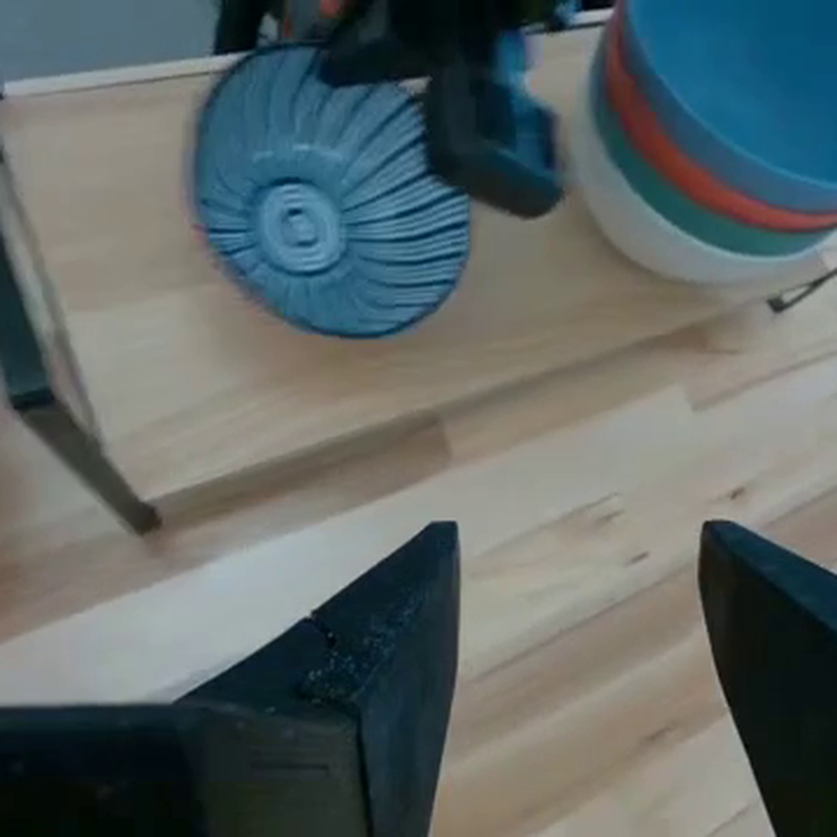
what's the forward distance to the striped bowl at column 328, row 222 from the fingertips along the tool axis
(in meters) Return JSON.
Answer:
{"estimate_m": 0.257}
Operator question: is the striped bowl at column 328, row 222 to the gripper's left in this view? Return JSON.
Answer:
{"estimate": true}
